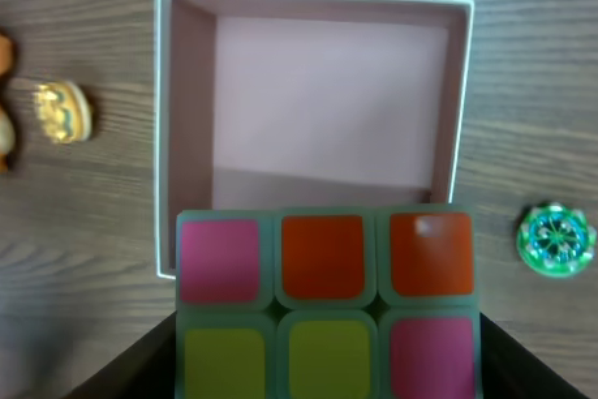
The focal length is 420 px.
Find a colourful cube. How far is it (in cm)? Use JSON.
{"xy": [326, 338], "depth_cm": 7.4}
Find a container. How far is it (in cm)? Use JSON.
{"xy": [309, 77], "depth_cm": 34.4}
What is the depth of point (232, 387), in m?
0.074
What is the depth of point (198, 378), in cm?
7.4
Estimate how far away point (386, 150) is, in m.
0.345
